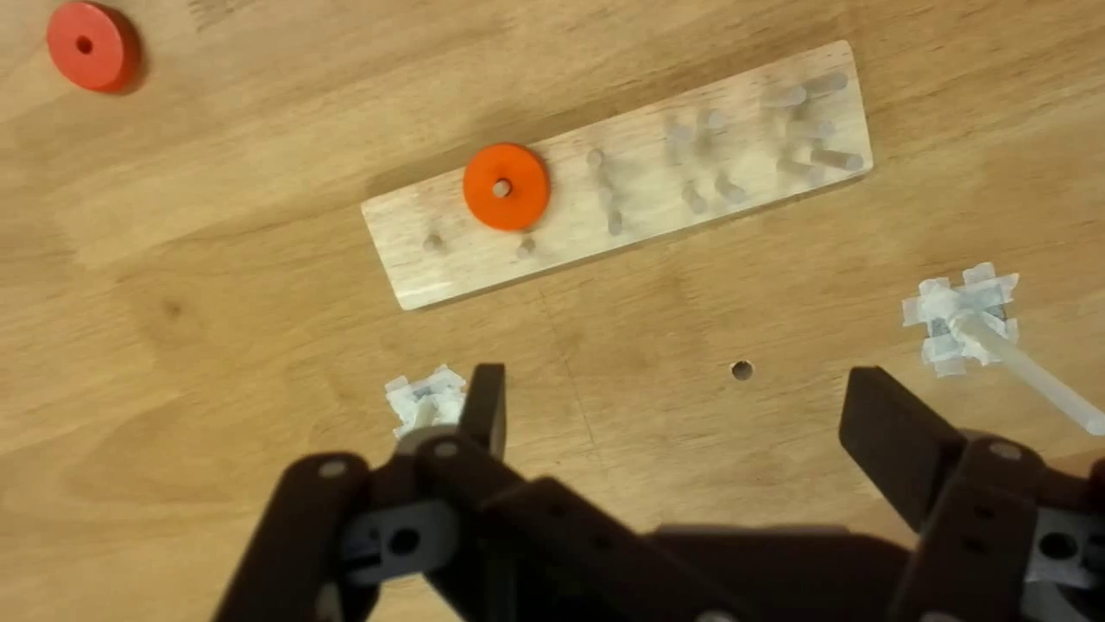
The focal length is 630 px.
1. will need to grip the pale wooden board, how wide is it
2.1in
2. how long is the thing, the pale wooden board
8.3in
3. Quick one: depth of the pale wooden board?
11.1in
